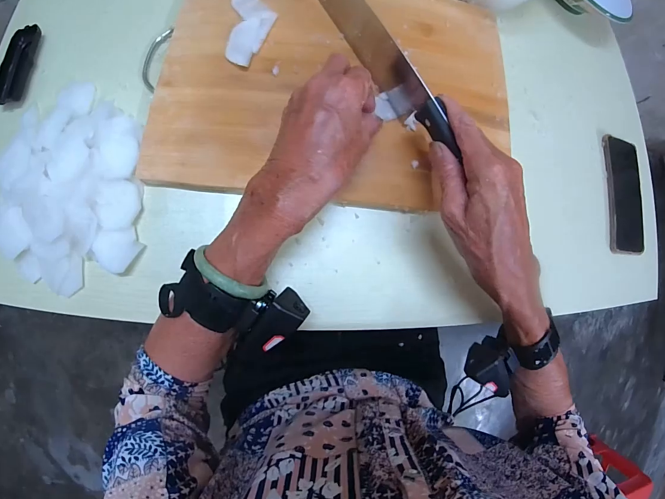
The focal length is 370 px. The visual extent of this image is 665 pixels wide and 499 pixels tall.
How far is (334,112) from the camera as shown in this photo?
24.8 centimetres

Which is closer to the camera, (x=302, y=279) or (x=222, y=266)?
(x=222, y=266)

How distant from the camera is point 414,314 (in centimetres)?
35.6

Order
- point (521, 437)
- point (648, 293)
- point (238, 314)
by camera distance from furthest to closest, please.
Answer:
point (648, 293) > point (521, 437) > point (238, 314)

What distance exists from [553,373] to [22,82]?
675mm

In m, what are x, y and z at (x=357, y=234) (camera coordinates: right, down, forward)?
(0.024, -0.015, 0.352)

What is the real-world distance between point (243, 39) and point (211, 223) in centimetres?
19.0

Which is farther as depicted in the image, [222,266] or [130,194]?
[130,194]

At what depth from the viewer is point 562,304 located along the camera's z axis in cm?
38.1

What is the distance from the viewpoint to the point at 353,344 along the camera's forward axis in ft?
1.697

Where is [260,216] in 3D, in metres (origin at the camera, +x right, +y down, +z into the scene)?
(-0.050, -0.023, 0.253)

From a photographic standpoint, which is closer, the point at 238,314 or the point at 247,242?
the point at 247,242

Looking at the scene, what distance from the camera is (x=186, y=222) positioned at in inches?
12.97

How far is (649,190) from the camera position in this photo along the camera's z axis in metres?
0.412

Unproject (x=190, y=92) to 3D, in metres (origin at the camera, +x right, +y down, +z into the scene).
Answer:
(-0.137, -0.151, 0.313)

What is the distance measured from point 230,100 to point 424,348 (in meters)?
0.455

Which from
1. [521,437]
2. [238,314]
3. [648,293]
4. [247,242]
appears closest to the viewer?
[247,242]

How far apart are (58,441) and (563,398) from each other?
1404 millimetres

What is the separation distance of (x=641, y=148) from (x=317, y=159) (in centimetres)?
54.1

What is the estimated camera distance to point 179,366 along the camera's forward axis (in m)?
0.279

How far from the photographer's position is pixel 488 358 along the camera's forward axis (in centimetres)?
29.8

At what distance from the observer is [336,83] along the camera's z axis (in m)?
0.249

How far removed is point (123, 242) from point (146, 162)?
7.9cm
